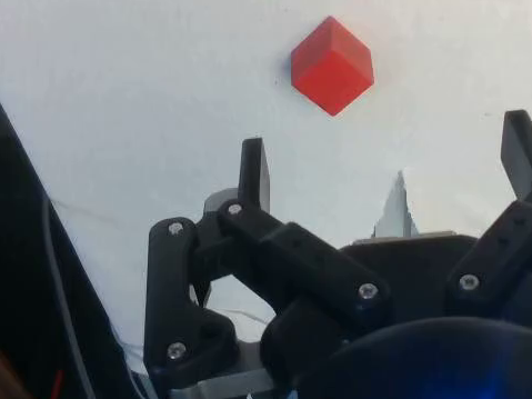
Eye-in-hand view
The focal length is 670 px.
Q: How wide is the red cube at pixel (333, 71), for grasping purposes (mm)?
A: 67 millimetres
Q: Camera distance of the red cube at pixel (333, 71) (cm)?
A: 54.4 centimetres
